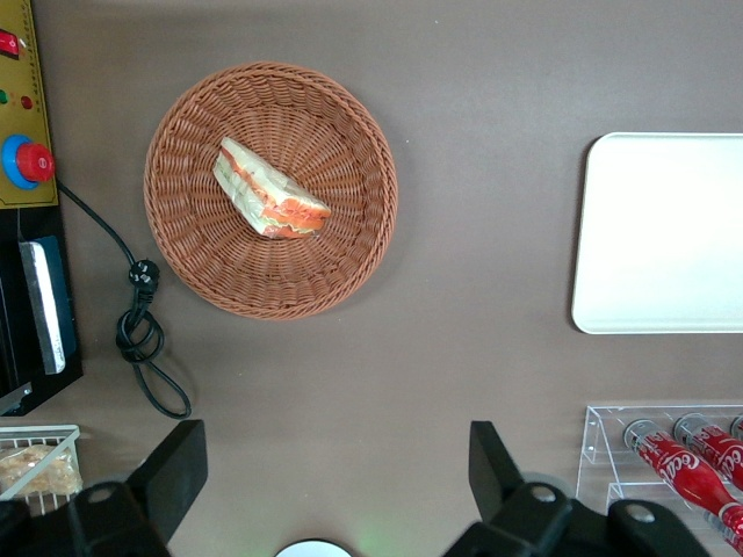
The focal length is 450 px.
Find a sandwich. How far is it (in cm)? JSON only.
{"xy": [271, 192], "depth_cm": 45.5}
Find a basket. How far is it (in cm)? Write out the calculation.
Pixel: (326, 128)
Opposite edges: (271, 63), (271, 319)
Size in pixels = 319 - 63 = 256 px
Actual size ~ 29.1 cm
Distance from the camera = focal length * actual size / size in pixels = 450 * 29.1 / 256 = 51.2 cm
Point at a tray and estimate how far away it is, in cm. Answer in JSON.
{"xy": [662, 232], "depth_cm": 59.6}
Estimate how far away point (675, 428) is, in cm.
66.2
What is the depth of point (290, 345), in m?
0.615
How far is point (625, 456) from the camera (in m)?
0.668
